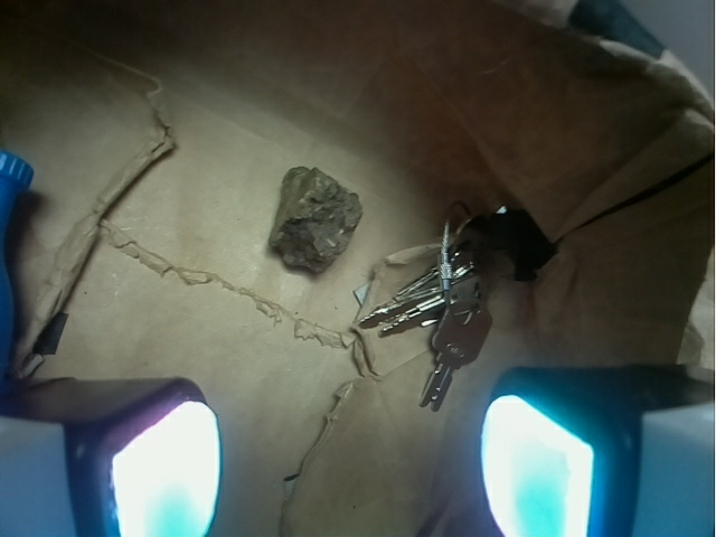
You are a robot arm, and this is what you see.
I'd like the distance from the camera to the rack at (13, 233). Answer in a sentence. I can't find the rack in this picture.
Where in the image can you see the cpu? This photo doesn't show any cpu.
How far apart, point to point, are the paper basin at (627, 147) and the surface at (361, 134)? Answer in a sentence. The estimated distance from the surface at (361, 134) to the paper basin at (627, 147) is 99 mm.
For the surface at (223, 293) and the silver keys, which is farther from the camera? Answer in a sentence. Of the surface at (223, 293) and the silver keys, the one with the larger depth is the silver keys.
Not the pixel distance, the real one: how far is the surface at (656, 137) from the surface at (206, 112)? Answer in a sentence. The surface at (206, 112) lies at a distance from the surface at (656, 137) of about 143 mm.
